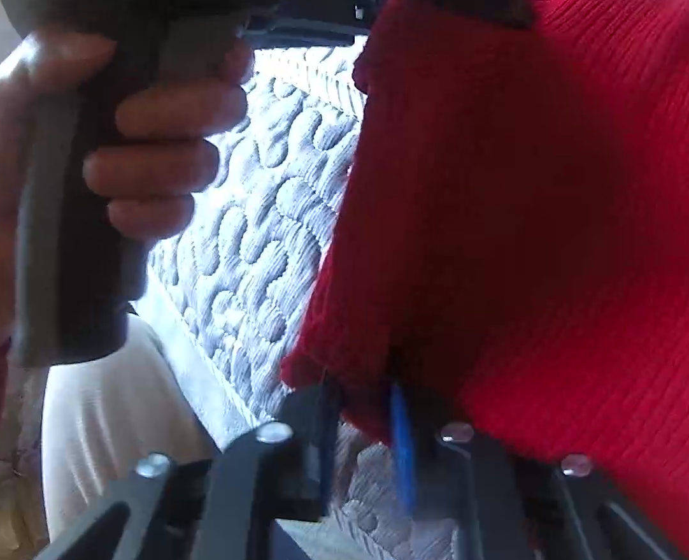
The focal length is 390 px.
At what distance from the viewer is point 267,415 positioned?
182 mm

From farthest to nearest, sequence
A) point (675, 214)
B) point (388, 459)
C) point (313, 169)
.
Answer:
1. point (313, 169)
2. point (388, 459)
3. point (675, 214)

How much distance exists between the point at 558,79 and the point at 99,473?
1.021ft

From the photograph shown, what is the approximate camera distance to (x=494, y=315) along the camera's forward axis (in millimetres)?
122

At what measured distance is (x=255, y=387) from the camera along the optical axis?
0.616 ft

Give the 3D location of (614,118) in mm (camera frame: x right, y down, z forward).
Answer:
(90, -54, 100)

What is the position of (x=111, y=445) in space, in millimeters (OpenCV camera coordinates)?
(-149, 105, 202)

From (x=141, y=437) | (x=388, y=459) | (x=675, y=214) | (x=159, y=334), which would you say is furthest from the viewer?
(x=159, y=334)

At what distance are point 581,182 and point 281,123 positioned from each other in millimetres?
158

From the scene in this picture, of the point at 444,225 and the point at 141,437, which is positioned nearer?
the point at 444,225

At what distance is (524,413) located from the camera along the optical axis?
109mm

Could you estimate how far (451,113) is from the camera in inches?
4.85

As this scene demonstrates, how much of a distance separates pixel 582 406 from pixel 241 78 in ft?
0.48

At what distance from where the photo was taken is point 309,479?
0.238 feet

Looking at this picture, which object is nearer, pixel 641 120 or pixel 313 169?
pixel 641 120

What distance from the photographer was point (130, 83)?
9.2cm

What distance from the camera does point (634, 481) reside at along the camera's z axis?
8.2 centimetres

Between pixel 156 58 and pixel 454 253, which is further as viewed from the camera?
pixel 454 253

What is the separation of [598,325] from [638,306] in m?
0.01

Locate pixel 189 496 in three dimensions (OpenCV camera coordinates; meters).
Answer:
(-0.032, 0.044, 0.067)

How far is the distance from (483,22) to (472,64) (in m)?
0.02

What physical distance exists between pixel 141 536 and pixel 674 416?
0.14m

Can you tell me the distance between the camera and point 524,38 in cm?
11.5
